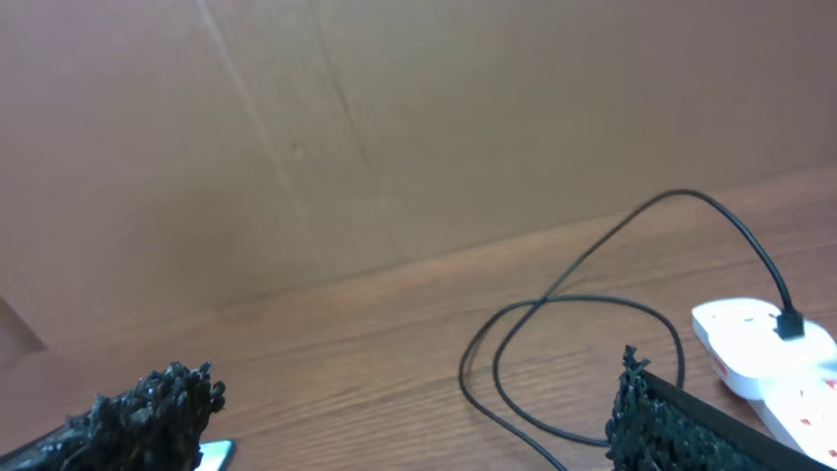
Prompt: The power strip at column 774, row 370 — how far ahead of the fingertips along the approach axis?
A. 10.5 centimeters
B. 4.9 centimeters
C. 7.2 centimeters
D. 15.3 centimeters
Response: D.

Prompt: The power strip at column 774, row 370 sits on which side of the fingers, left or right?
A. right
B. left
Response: A.

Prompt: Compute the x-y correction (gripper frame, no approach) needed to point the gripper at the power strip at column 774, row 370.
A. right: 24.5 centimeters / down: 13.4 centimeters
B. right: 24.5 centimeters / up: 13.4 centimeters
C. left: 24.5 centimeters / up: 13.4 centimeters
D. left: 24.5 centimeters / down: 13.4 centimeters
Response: A.

